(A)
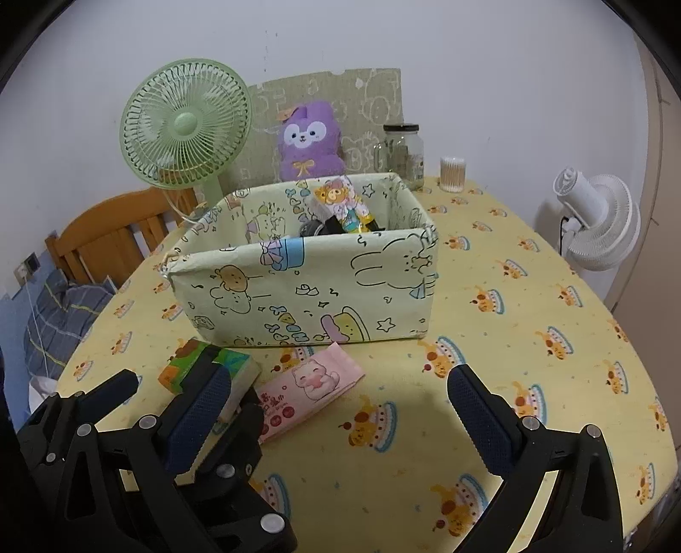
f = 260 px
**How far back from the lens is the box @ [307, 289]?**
170 millimetres

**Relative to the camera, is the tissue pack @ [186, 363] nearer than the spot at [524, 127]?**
yes

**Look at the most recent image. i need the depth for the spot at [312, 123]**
449 millimetres

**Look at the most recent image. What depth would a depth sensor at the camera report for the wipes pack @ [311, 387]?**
170 millimetres

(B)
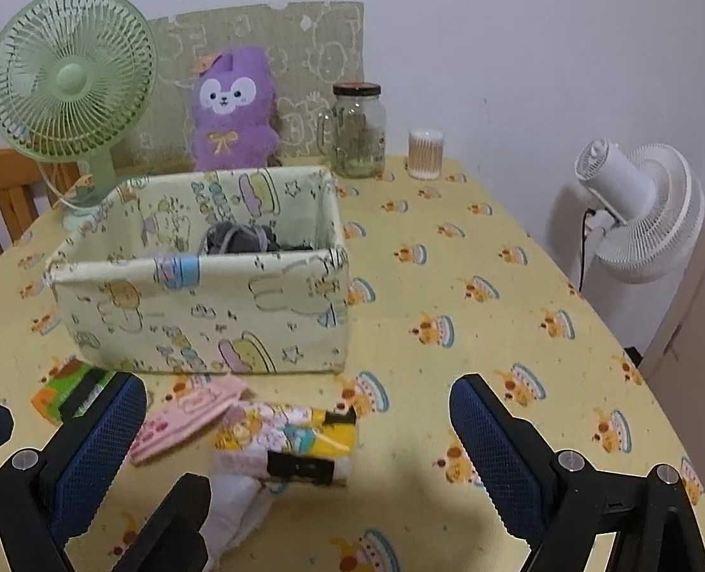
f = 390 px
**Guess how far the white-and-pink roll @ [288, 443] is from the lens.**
180 millimetres

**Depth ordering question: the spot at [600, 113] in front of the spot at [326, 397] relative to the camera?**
no

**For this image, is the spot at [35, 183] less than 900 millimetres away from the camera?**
yes

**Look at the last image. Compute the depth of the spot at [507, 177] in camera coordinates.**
725 millimetres

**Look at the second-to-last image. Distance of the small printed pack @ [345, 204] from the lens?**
233 millimetres

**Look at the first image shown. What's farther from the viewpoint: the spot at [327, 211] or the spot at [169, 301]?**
the spot at [169, 301]

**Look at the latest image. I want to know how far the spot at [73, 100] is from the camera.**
306 millimetres

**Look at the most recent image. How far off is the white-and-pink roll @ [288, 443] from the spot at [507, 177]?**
708 millimetres

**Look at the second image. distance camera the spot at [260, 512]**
176 millimetres

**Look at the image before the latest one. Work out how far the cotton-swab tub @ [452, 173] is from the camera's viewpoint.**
457 millimetres

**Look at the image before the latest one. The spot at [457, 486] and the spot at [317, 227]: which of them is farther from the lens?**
the spot at [317, 227]

